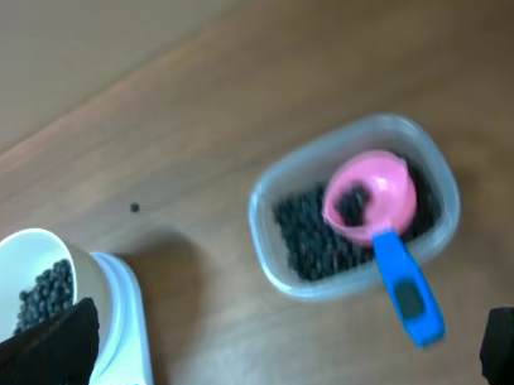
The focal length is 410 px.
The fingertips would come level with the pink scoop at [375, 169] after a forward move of 252 mm.
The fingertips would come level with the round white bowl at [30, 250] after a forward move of 283 mm.
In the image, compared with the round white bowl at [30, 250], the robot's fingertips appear lower.
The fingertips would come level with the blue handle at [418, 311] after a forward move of 122 mm.
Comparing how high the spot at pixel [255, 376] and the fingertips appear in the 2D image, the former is lower.
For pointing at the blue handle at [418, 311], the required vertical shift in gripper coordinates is down.
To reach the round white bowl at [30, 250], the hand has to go left.
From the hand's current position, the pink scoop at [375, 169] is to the right.
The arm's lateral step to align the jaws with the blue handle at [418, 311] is 73 mm right.
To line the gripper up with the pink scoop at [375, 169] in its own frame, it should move 65 mm right and 70 mm down.
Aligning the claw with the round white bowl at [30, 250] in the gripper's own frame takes 283 mm left and 178 mm down.
